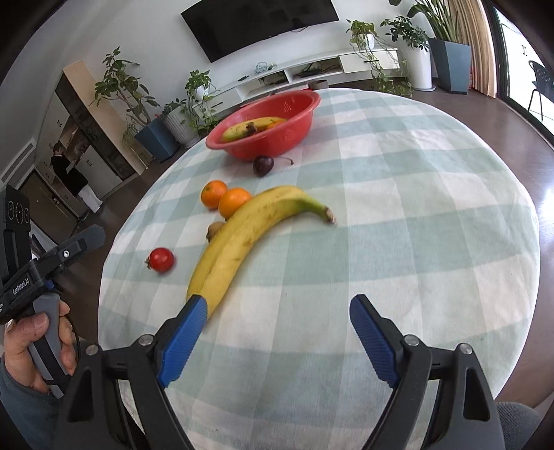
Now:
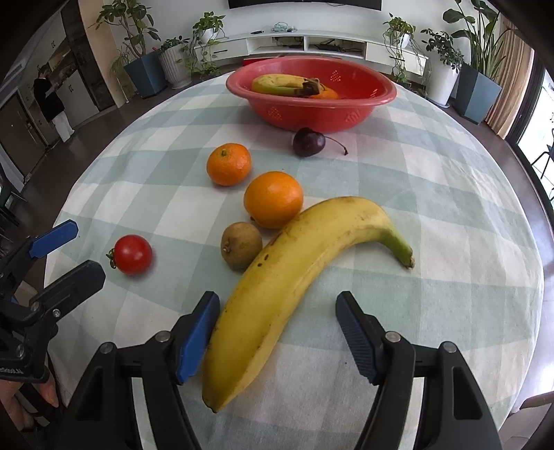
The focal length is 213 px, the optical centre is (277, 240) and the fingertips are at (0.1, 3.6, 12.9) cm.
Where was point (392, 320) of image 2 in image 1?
[321, 260]
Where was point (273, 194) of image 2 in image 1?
[231, 201]
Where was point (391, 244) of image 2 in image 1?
[312, 209]
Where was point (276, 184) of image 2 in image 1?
[233, 195]
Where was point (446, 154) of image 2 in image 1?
[383, 130]
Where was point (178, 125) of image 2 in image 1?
[185, 178]
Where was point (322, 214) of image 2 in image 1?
[252, 202]
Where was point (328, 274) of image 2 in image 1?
[272, 240]
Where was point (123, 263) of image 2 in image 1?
[155, 265]
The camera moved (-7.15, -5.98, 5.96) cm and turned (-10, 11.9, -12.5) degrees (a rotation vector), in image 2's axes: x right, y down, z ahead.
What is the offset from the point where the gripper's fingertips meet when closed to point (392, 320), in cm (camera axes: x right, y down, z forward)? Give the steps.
In image 1: (321, 260)
Lens distortion: too large to triangulate
Depth ~ 11.1 cm
Right of the camera ~ 7.1 cm
Down from the camera ~ 4.9 cm
Offset = (right, down, depth) - fingertips = (7.1, 4.9, 11.1) - (0.1, 3.6, 12.9) = (7.0, 1.3, -1.8) cm
Between the fingers? no
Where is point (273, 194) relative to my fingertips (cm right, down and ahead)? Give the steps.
In image 1: (231, 201)
Lens distortion: small
Without the rotation = (231, 201) rotated by (10, -11.9, 12.5) degrees = (193, 141)
Parallax in x = 193 - 273 = -80 px
Pixels from centre = 193 - 277 = -84 px
Depth = (focal length * move right - pixels from centre * move ahead) / parallax = (213 * (-7.15) - (-84) * 5.96) / (-80) = (-1522.95 - (-500.64)) / (-80) = -1022.31 / (-80) = 12.8 cm
Right of the camera = (x - centre x) * depth / focal length = (273 - 277) * 12.8 / 213 = -0.2 cm
Down from the camera = (y - centre y) * depth / focal length = (194 - 240) * 12.8 / 213 = -2.8 cm
Offset = (right, down, depth) - fingertips = (-0.2, -2.8, 12.8) - (0.1, 3.6, 12.9) = (-0.3, -6.4, -0.1) cm
Between the fingers? no
